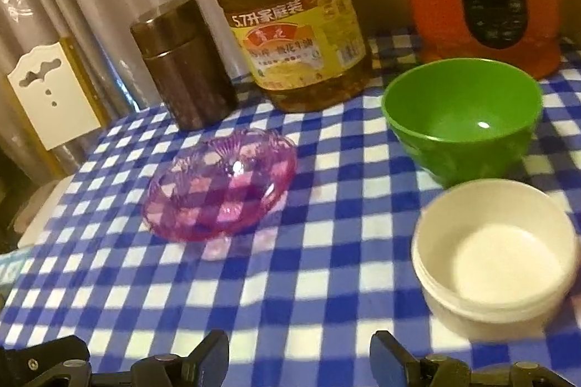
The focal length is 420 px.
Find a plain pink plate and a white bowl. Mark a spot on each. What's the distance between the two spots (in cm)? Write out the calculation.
Plain pink plate: at (215, 190), depth ≈ 49.2 cm
White bowl: at (493, 248), depth ≈ 30.9 cm
Gap across the image ≈ 26.5 cm
Depth gap = 49.2 - 30.9 = 18.3 cm
Total distance = √(gap across the image² + depth gap²) = √(26.5² + 18.3²) = 32.2 cm
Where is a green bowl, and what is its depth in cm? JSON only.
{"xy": [465, 117], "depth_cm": 39.3}
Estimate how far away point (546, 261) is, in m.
0.28
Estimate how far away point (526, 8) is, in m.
0.36
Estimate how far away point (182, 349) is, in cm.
34.3
